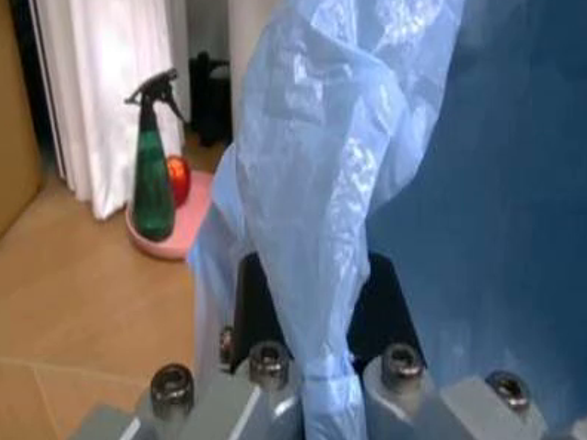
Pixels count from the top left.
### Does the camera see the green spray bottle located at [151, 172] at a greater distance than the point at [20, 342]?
yes

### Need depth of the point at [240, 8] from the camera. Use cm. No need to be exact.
roughly 81 cm

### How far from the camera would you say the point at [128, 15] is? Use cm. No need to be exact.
roughly 80 cm

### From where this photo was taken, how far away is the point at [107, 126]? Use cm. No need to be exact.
roughly 84 cm

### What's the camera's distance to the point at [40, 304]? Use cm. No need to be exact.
roughly 73 cm

